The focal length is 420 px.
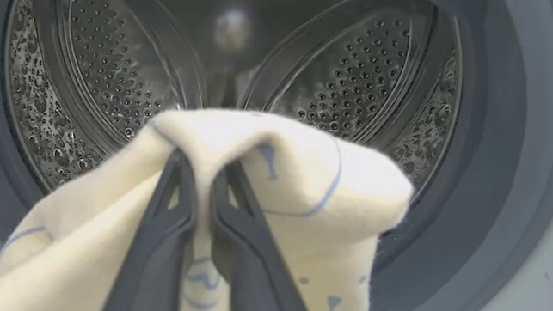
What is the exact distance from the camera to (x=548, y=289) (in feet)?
0.863

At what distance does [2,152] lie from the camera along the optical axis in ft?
0.899

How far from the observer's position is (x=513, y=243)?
24.4 centimetres

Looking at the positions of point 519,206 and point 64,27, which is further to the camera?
point 64,27

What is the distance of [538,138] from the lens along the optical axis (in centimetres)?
21.6

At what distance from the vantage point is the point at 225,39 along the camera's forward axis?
21.20 inches

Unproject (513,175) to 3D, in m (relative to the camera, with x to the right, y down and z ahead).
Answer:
(0.113, 0.008, 0.228)

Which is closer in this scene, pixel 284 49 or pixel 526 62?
pixel 526 62

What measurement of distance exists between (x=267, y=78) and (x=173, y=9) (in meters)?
0.156

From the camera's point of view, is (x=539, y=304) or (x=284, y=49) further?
(x=284, y=49)

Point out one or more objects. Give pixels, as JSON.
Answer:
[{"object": "clothes", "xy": [81, 279]}]

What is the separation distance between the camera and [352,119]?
0.563 meters

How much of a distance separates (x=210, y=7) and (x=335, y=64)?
0.176 metres

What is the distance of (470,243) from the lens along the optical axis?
9.97 inches

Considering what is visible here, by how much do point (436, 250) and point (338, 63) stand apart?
33.0 centimetres

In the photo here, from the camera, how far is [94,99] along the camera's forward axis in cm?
57.0

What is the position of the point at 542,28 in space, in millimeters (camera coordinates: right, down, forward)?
(113, -55, 195)

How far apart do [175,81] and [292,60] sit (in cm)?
16.4
